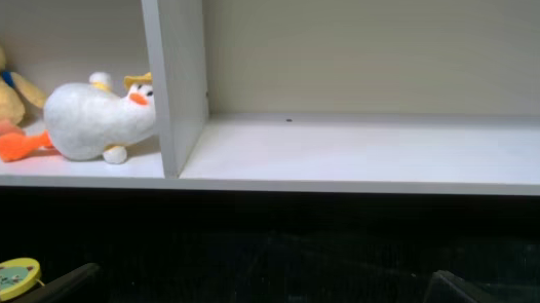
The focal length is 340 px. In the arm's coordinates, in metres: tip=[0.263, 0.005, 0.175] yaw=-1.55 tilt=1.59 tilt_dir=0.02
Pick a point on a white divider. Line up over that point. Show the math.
White divider: at (178, 79)
Where the gripper would land: below the picture
Offset right in the picture ≈ -0.089 m
Offset up in the picture ≈ 0.243 m
Picture right, in the arm's axes = (cos(yaw), sin(yaw)) = (cos(-1.55), sin(-1.55)) = (0.021, -1.000)
Picture up, in the arm's axes = (-sin(yaw), cos(yaw)) = (1.000, 0.021)
Move = offset right × picture right + offset up × picture up = -0.089 × (0.021, -1.000) + 0.243 × (1.000, 0.021) = (0.241, 0.094) m
New position = tip + move = (0.263, 0.005) + (0.241, 0.094) = (0.504, 0.099) m
Length of the move = √(0.241² + 0.094²) = 0.259 m
Lined up before moving (within 0.02 m)? 0.259 ≥ 0.02, so no
